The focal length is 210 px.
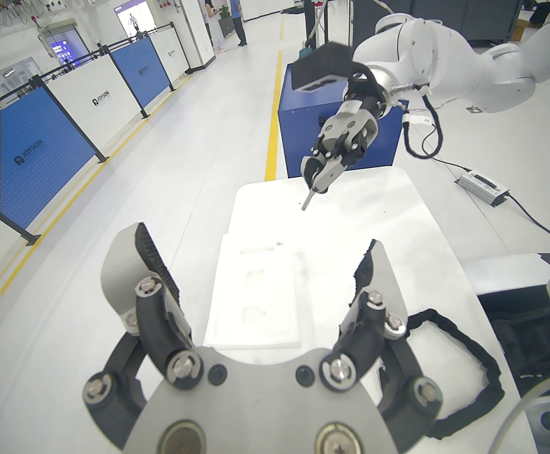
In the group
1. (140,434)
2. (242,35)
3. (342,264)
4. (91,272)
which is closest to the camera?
(140,434)

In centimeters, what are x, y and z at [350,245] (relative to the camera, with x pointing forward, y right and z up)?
(54.7, 23.4, -4.0)

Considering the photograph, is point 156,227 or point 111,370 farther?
point 156,227

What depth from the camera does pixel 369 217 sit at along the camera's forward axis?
593 mm

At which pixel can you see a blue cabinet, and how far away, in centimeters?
[300,130], 71.5 centimeters

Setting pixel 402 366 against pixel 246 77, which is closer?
pixel 402 366

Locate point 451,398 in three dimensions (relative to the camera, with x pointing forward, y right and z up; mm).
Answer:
(311, 320, -285)

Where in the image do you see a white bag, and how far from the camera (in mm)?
[464,366], 334 mm

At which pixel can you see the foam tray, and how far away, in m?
(258, 297), 0.479 m

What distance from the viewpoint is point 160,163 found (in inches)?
96.56

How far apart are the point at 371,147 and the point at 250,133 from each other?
77.35 inches

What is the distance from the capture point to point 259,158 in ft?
6.67

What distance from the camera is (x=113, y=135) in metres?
3.14

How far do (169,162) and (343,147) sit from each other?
2548 mm

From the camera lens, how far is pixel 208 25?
5.30m

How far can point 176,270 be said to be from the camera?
1.38m

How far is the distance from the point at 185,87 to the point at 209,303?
5262 mm

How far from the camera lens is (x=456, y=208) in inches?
48.12

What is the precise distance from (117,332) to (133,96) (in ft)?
13.43

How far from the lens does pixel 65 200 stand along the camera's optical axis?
2.41m
